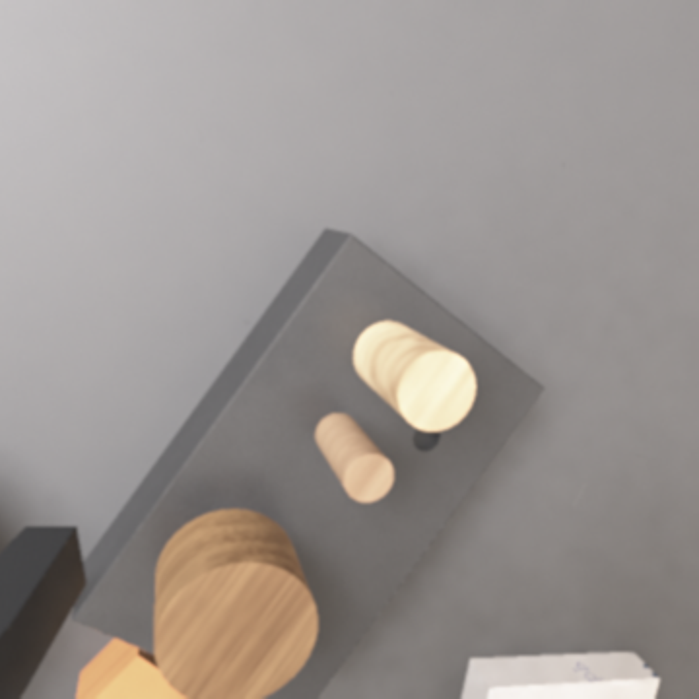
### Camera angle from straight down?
~20 deg

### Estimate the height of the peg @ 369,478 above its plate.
~2.6 centimetres

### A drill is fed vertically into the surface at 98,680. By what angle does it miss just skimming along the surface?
~1 deg

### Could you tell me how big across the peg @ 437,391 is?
~1.6 centimetres

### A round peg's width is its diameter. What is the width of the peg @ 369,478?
~1.0 centimetres

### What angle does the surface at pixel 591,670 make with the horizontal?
~90 deg

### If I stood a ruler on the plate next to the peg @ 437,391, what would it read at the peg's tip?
~3.0 centimetres

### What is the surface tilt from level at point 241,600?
~0 deg

